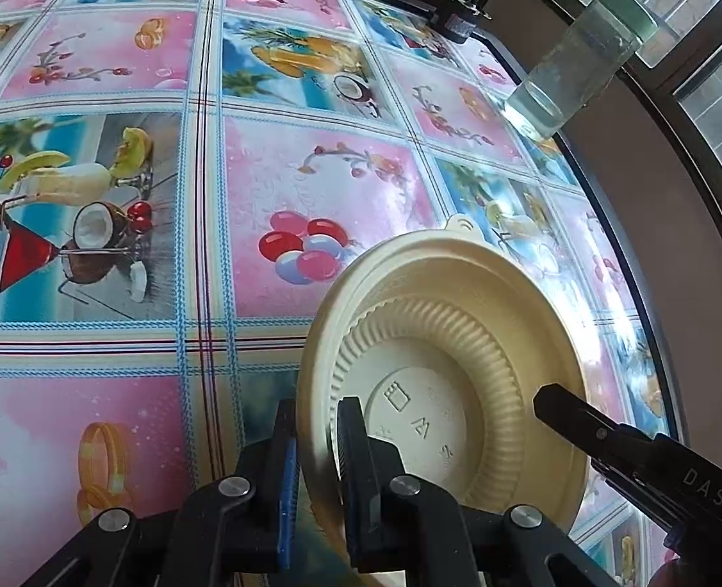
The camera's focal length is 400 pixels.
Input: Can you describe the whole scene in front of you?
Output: A cream bowl with a ribbed inside is tilted between black gripper fingers over a table. The table has a shiny cloth printed with squares of fruit, drinks, rings and balloons. A clear lidded container stands near the edge at the upper right, and a small black object is at the top.
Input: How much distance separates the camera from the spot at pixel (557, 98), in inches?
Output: Approximately 14.0 in
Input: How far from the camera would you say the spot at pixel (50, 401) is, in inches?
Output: Approximately 4.2 in
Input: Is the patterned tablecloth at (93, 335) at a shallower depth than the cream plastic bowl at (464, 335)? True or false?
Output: True
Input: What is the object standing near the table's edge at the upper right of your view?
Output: A clear container with a pale green lid
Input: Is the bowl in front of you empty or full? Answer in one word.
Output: Empty
